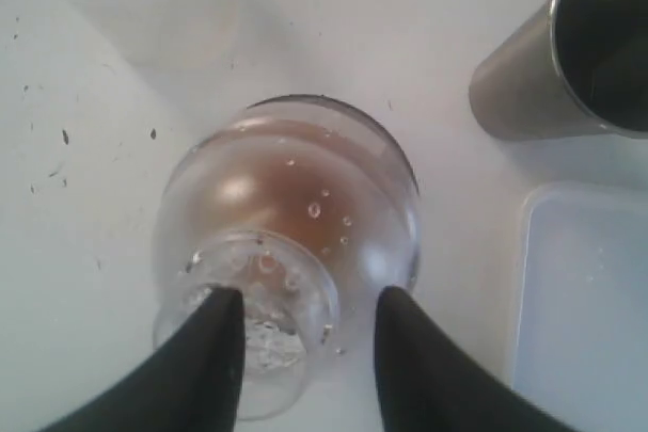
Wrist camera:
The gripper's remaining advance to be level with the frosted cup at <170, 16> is 16.4 centimeters.
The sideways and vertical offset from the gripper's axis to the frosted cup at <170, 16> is 6.3 centimeters to the left and 6.7 centimeters up.
